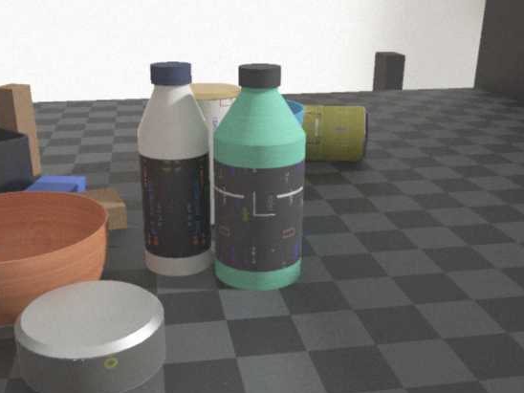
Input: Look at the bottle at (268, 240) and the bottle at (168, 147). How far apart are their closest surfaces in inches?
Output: 0.2
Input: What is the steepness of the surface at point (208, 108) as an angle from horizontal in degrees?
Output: 90
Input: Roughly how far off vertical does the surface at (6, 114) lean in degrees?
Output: 0
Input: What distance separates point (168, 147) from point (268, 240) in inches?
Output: 3.8
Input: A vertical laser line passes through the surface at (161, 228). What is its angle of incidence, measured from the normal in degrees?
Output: 90
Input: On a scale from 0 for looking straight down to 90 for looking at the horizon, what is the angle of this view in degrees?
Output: 71
